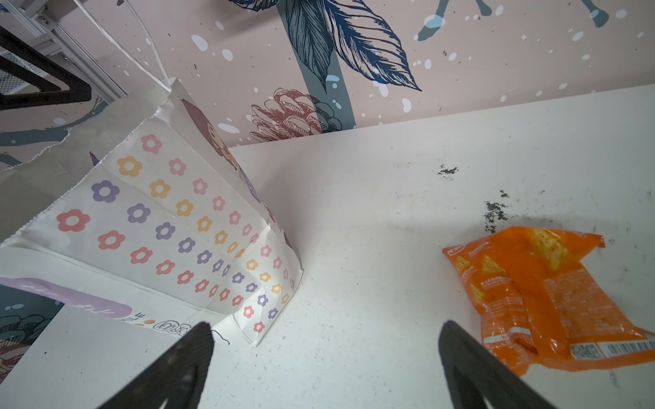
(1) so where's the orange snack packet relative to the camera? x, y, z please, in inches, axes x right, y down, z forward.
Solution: (7.1, 3.6, 7.2)
